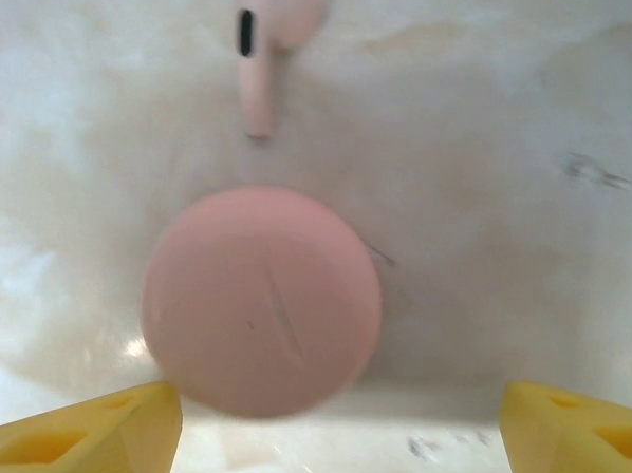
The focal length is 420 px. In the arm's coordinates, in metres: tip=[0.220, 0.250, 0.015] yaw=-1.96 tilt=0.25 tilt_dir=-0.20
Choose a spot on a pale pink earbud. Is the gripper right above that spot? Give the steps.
Pale pink earbud: pixel (278, 18)
Going straight down, the gripper lands at: (342, 379)
Offset right in the picture ≈ -0.011 m
Offset up in the picture ≈ 0.080 m
Picture right, in the arm's axes = (cos(yaw), sin(yaw)) = (cos(-1.96), sin(-1.96)) = (-0.379, -0.925)
Picture up, in the arm's axes = (-sin(yaw), cos(yaw)) = (0.925, -0.379)
Move = offset right * picture right + offset up * picture up = -0.011 * (-0.379, -0.925) + 0.080 * (0.925, -0.379) = (0.078, -0.020) m
New position = tip + move = (0.220, 0.250) + (0.078, -0.020) = (0.298, 0.230) m
Length of the move = sqrt(0.078^2 + (-0.020)^2) = 0.081 m
Lined up (within 0.02 m)? 0.081 >= 0.02, so no
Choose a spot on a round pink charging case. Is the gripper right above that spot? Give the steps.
Round pink charging case: pixel (261, 292)
Going straight down, the gripper lands at: (342, 379)
Offset right in the picture ≈ -0.014 m
Offset up in the picture ≈ 0.030 m
Picture right, in the arm's axes = (cos(yaw), sin(yaw)) = (cos(-1.96), sin(-1.96)) = (-0.379, -0.925)
Picture up, in the arm's axes = (-sin(yaw), cos(yaw)) = (0.925, -0.379)
Move = offset right * picture right + offset up * picture up = -0.014 * (-0.379, -0.925) + 0.030 * (0.925, -0.379) = (0.033, 0.002) m
New position = tip + move = (0.220, 0.250) + (0.033, 0.002) = (0.253, 0.252) m
Length of the move = sqrt(0.033^2 + 0.002^2) = 0.033 m
Lined up (within 0.02 m)? 0.033 >= 0.02, so no
